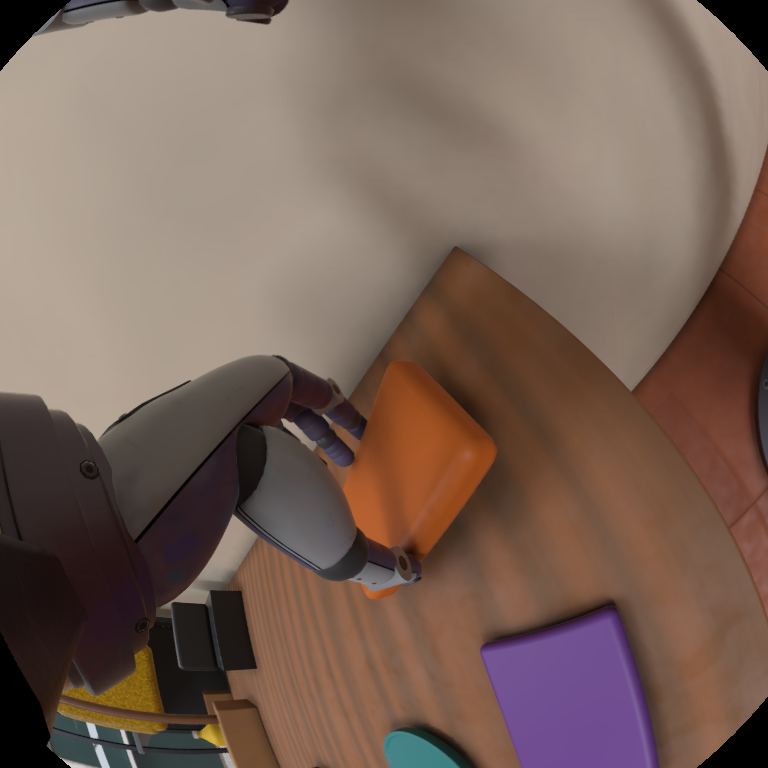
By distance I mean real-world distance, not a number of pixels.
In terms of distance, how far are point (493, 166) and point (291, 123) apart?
16.6 centimetres

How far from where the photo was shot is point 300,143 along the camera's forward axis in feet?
0.494

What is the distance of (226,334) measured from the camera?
23.2 cm

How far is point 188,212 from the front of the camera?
0.155 metres

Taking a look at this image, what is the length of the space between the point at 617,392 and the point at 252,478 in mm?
161

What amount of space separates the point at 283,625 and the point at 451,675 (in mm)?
371

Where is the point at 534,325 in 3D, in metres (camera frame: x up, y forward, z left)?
(0.036, 0.168, -0.094)

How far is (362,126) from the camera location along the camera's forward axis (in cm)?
15.3

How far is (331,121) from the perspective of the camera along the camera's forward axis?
14.5 centimetres

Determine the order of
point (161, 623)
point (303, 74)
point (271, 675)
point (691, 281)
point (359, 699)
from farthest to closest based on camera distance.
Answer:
point (161, 623) → point (691, 281) → point (271, 675) → point (359, 699) → point (303, 74)

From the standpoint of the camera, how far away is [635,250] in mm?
309

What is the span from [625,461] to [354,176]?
24.4cm

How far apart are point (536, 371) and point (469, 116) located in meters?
0.203

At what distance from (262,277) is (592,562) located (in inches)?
11.22

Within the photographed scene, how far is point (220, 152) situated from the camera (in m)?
0.135

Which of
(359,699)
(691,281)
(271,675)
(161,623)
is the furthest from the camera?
(161,623)

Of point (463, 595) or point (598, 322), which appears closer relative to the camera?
point (463, 595)

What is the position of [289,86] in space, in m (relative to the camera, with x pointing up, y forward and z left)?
(0.194, 0.118, 0.062)

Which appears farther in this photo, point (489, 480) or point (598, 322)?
point (598, 322)

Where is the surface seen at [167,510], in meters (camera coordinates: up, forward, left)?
(-0.024, 0.043, 0.041)

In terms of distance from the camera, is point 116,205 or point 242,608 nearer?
point 116,205

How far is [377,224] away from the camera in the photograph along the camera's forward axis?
211mm

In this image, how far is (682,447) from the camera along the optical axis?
53.4 cm
